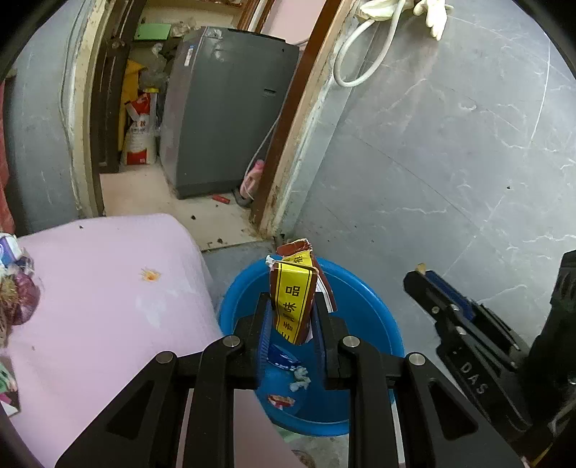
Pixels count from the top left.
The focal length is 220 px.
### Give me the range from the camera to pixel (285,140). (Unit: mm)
about 752 millimetres

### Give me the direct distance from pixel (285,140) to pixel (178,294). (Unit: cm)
about 73.9 centimetres

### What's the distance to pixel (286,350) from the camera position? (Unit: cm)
about 48.8 centimetres

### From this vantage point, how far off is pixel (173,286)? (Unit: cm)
about 14.6 centimetres

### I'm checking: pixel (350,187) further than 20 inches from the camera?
yes

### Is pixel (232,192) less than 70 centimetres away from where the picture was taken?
no

